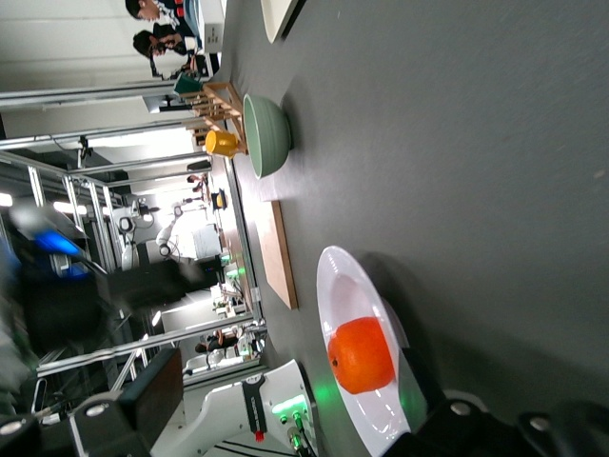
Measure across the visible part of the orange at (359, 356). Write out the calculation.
Actual size ≈ 6.2 cm
Edge pixels: (348, 323), (370, 390)
Size in pixels = √((370 − 348)² + (390 − 323)²) = 71 px
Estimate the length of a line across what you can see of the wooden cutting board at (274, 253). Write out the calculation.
Actual size ≈ 23.4 cm
Edge pixels: (265, 202), (283, 301)
Size in pixels = √((283 − 265)² + (301 − 202)²) = 101 px
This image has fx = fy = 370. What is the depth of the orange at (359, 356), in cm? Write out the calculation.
Depth = focal length × actual size ÷ size in pixels = 370 × 6.2 ÷ 71 = 32.3 cm
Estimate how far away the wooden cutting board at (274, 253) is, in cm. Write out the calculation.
Depth = focal length × actual size ÷ size in pixels = 370 × 23.4 ÷ 101 = 85.7 cm
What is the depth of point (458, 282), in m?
0.244
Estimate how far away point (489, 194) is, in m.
0.202
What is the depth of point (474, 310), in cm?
23.3
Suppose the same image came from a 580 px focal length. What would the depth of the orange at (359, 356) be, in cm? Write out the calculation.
Depth = focal length × actual size ÷ size in pixels = 580 × 6.2 ÷ 71 = 50.6 cm
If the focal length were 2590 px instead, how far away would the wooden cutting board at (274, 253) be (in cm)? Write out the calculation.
Depth = focal length × actual size ÷ size in pixels = 2590 × 23.4 ÷ 101 = 600.1 cm
